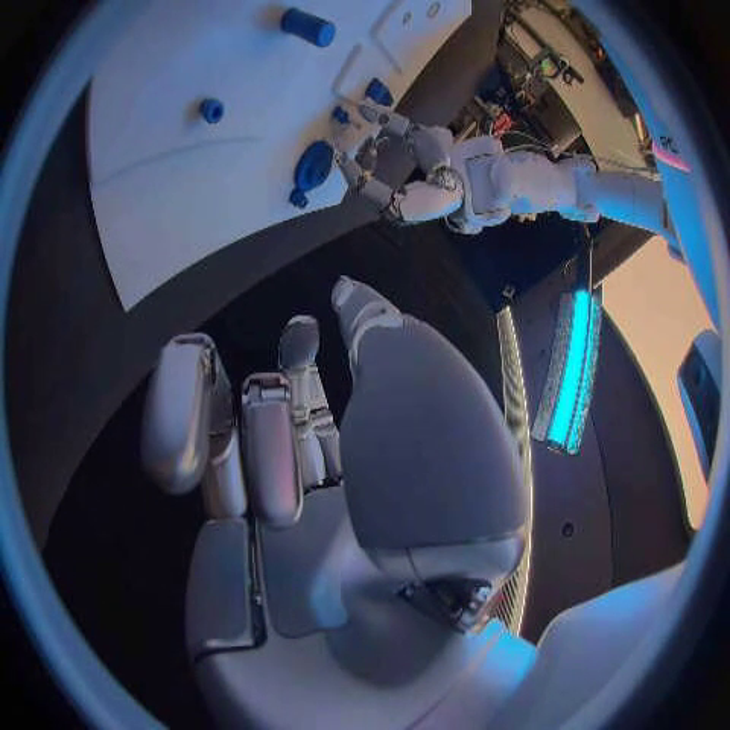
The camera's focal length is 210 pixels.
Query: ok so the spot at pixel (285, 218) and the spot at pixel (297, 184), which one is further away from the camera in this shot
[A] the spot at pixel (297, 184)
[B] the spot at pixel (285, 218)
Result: [B] the spot at pixel (285, 218)
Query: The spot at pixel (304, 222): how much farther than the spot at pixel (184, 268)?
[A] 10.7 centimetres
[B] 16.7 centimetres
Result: [B] 16.7 centimetres
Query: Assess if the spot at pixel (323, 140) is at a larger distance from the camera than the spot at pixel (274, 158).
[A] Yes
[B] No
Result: [A] Yes
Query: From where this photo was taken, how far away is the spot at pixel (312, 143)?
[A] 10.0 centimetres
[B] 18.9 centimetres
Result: [B] 18.9 centimetres
